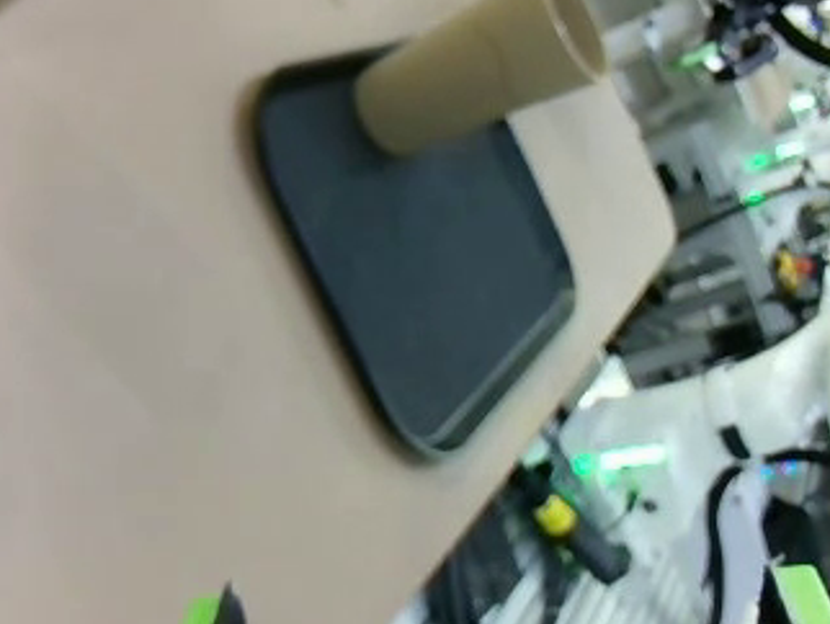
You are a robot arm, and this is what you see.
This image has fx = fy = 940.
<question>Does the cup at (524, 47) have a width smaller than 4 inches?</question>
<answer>Yes.</answer>
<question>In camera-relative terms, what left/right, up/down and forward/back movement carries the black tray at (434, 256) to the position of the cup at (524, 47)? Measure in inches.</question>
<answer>right by 2.1; up by 4.9; back by 4.2</answer>
